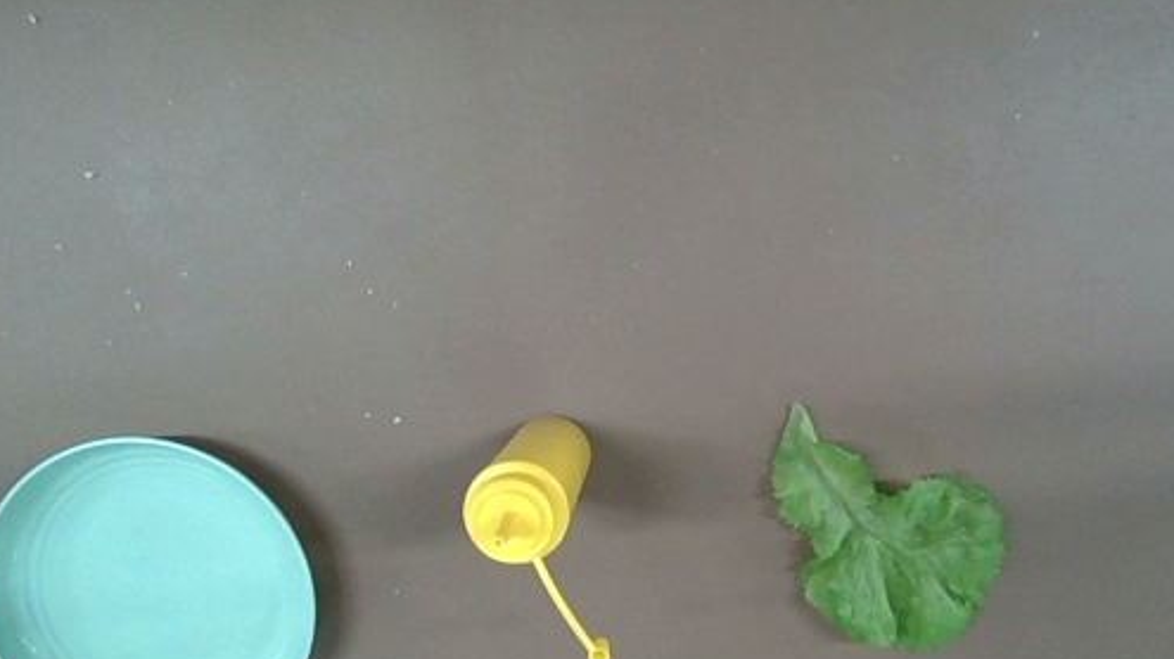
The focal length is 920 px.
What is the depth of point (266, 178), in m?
0.52
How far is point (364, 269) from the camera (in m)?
0.53
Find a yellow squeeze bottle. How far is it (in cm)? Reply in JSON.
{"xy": [522, 496], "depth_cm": 40.3}
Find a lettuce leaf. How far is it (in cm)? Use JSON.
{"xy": [902, 567], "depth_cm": 55.1}
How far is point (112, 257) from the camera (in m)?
0.53
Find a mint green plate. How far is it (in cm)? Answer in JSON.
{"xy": [143, 577], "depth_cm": 55.4}
